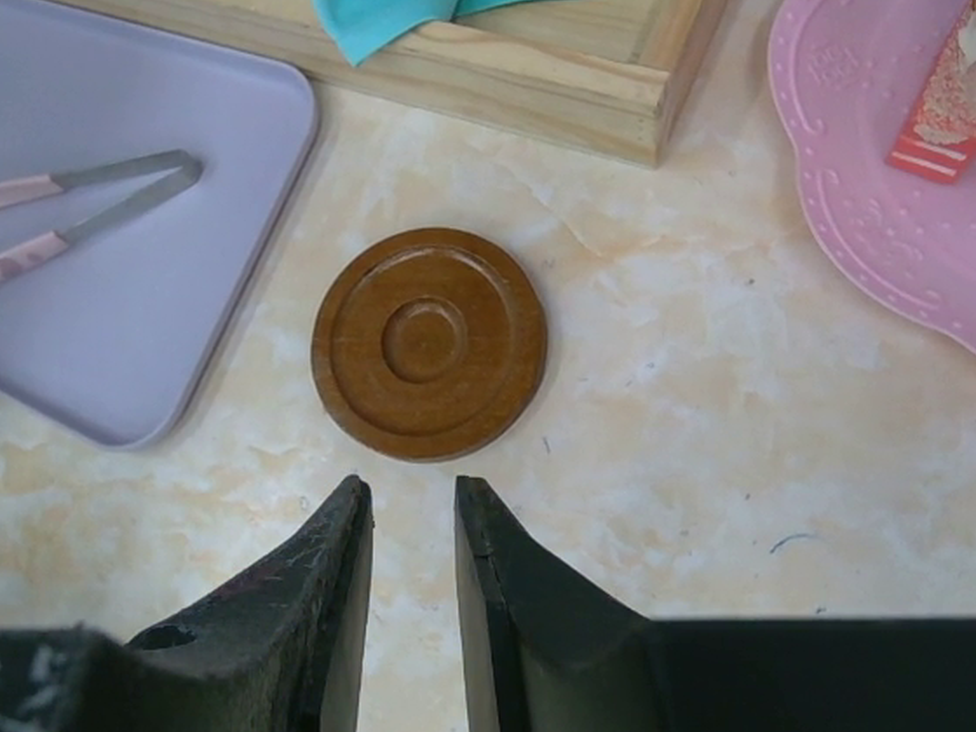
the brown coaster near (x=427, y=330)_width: 11.0 centimetres
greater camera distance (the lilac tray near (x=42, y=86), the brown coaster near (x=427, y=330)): the lilac tray
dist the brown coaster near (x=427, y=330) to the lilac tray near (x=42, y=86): 30.3 centimetres
